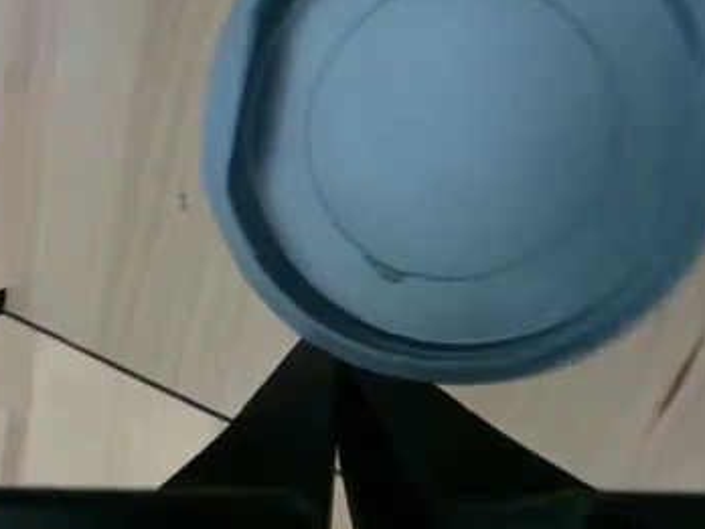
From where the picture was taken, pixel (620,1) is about 7.7 cm away.
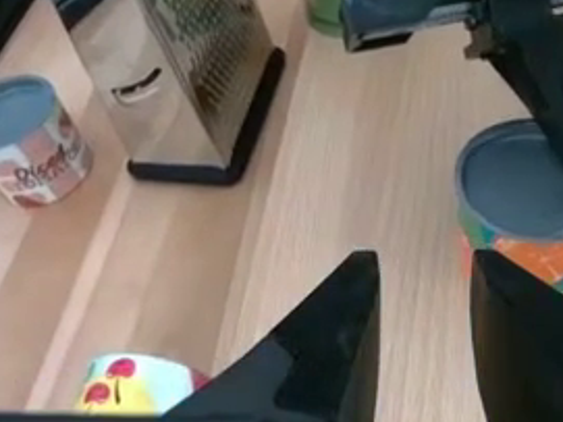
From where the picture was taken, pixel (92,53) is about 37.0 cm away.
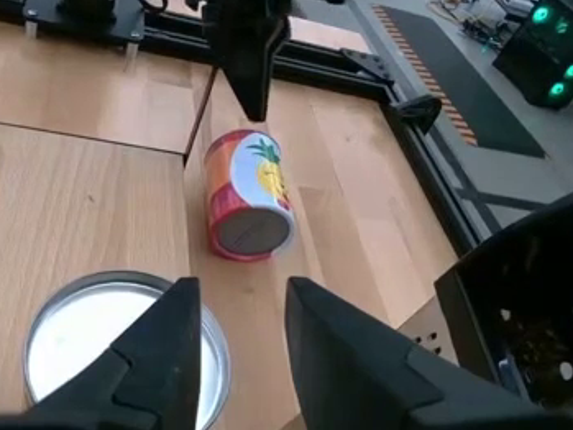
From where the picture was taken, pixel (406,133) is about 63.1 cm away.
